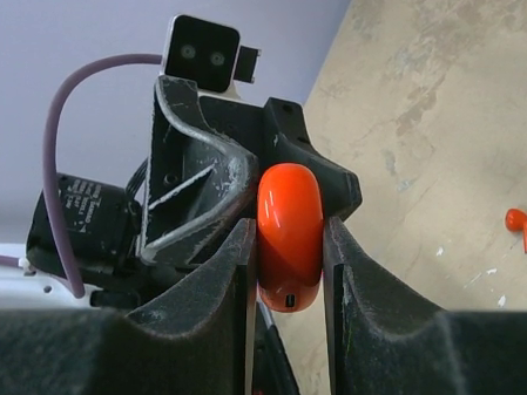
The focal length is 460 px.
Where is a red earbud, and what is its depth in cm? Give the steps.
Location: (289, 201)
Edges: (290, 163), (290, 311)
Size in pixels = 311 - 163 = 148 px
True size ~ 4.6 cm
Distance = focal length * true size / size in pixels = 460 * 4.6 / 148 = 14.3 cm
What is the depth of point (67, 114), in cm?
67.9
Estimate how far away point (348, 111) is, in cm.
58.8
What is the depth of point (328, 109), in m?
0.643
